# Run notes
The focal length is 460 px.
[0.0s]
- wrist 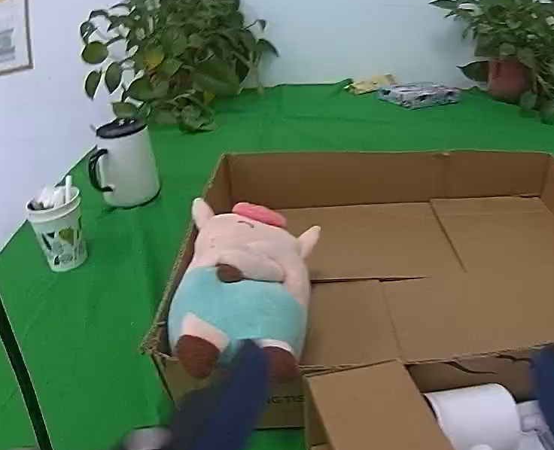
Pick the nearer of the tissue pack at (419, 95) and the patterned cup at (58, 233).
patterned cup

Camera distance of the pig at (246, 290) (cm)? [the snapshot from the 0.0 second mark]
29.6

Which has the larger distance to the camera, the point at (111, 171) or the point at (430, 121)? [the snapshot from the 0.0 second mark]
point at (430, 121)

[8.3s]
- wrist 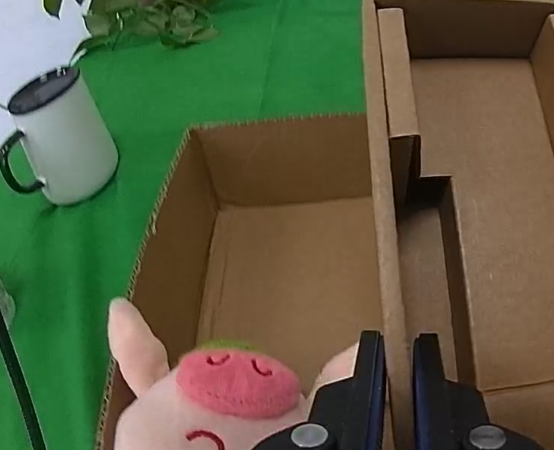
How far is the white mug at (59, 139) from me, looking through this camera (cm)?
37.5

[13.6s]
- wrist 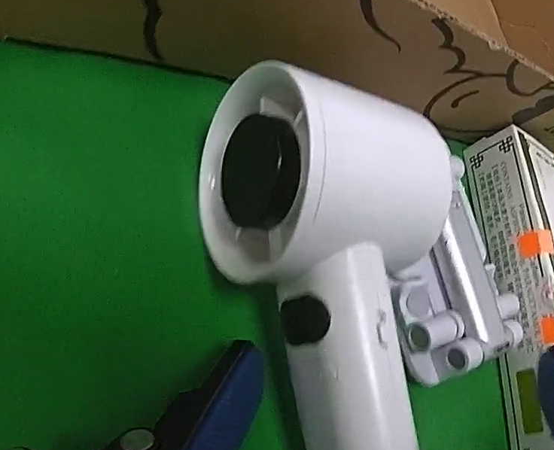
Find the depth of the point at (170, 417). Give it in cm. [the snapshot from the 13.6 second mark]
8.7

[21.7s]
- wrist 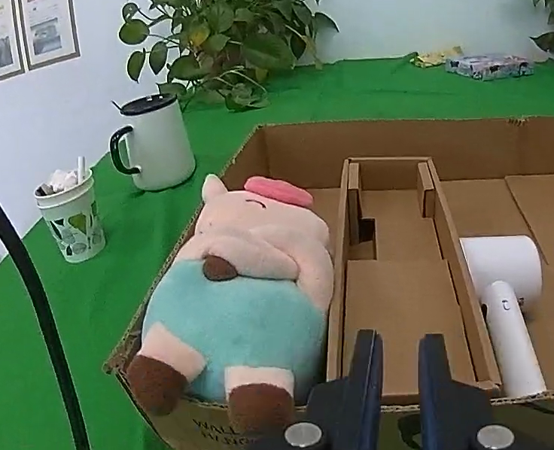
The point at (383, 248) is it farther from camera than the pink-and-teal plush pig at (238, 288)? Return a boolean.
true

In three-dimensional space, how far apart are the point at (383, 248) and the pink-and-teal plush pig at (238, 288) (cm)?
14.4

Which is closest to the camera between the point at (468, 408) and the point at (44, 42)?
point at (468, 408)

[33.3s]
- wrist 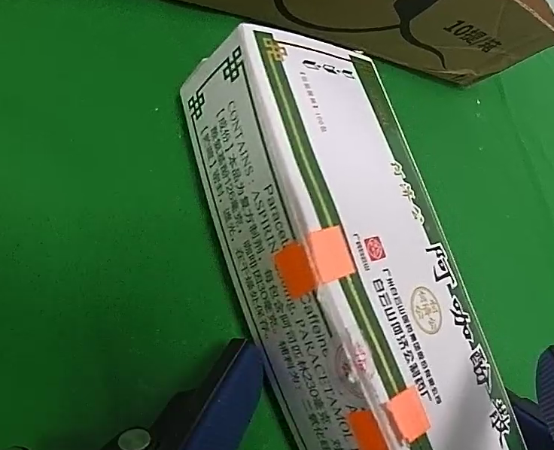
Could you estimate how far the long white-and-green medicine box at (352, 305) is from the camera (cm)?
10.5

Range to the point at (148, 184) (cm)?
12.7

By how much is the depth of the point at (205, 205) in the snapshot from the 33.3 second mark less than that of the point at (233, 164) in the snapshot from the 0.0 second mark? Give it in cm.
42.7

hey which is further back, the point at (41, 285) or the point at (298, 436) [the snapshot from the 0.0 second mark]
point at (41, 285)

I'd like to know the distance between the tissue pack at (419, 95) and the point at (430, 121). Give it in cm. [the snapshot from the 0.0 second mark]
12.7

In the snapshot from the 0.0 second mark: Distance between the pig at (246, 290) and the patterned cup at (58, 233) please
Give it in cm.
28.8

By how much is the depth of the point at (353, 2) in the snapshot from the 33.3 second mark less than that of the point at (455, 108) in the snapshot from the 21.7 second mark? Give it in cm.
56.4

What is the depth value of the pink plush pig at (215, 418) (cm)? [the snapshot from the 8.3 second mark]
14.6

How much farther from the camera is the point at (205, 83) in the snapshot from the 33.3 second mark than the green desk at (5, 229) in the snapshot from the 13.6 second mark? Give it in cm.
2.6

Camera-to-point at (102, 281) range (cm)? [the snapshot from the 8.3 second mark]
33.5

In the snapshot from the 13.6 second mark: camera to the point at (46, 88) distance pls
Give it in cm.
12.1

